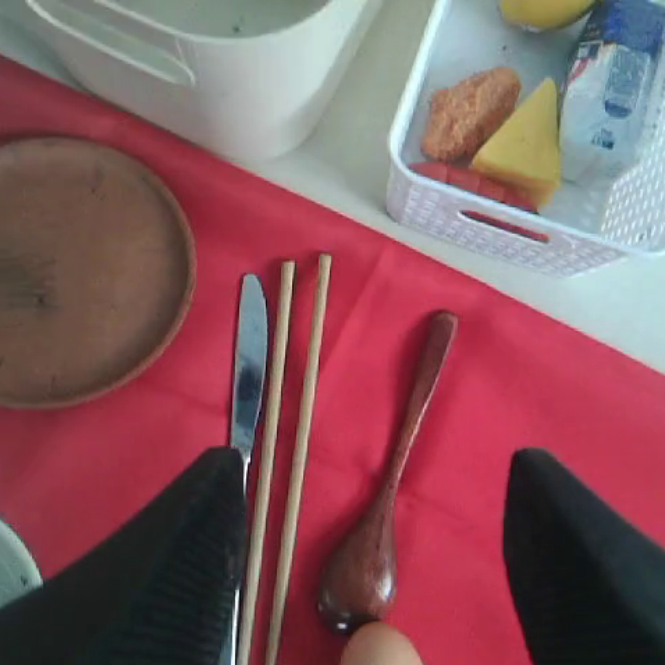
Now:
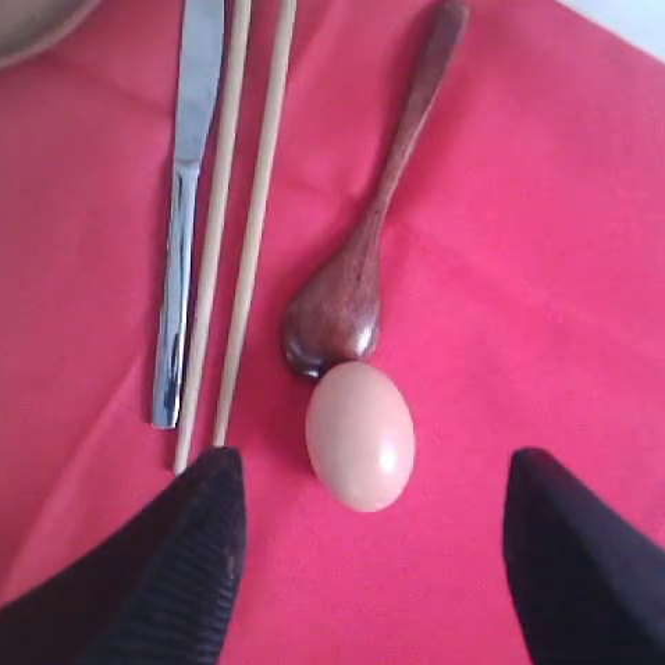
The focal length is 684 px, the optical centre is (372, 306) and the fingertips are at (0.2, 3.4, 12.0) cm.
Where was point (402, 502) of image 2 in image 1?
out of view
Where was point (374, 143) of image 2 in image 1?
[386, 429]
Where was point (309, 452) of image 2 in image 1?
out of view
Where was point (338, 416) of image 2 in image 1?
out of view
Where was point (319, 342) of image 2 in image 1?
[347, 605]
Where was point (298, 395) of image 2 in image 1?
[332, 651]
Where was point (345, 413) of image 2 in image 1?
out of view
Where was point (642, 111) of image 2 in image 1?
[600, 391]
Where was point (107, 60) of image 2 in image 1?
[179, 376]
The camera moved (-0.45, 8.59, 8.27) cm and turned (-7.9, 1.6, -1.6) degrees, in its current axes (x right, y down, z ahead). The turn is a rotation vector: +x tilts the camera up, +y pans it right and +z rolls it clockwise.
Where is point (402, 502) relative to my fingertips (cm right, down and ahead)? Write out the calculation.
In image 1: out of view, so can't triangulate
Estimated depth ~ 29.0 cm
Right of the camera = (x - centre x) * depth / focal length = (402 - 372) * 29.0 / 684 = 1.3 cm
Down from the camera = (y - centre y) * depth / focal length = (502 - 306) * 29.0 / 684 = 8.3 cm
Offset = (right, down, depth) - fingertips = (1.3, 8.3, 29.0) - (0.2, 3.4, 12.0) = (1.1, 4.9, 17.0) cm
Between the fingers? no
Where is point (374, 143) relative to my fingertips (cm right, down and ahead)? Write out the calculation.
In image 1: (386, 429)
Lens distortion: small
Corrected for the turn = (386, 429) rotated by (7.9, -1.6, 1.6) degrees = (365, 333)
Parallax in y = 333 - 143 = 190 px
Pixels from centre = 333 - 306 = 27 px
Depth = (focal length * move down - pixels from centre * move ahead) / parallax = (684 * 8.59 - 27 * 8.27) / 190 = (5875.56 - 223.29) / 190 = 5652.27 / 190 = 29.7 cm
Right of the camera = (x - centre x) * depth / focal length = (374 - 372) * 29.7 / 684 = 0.1 cm
Down from the camera = (y - centre y) * depth / focal length = (143 - 306) * 29.7 / 684 = -7.1 cm
Offset = (right, down, depth) - fingertips = (0.1, -7.1, 29.7) - (0.2, 3.4, 12.0) = (-0.1, -10.5, 17.7) cm
Between the fingers? no
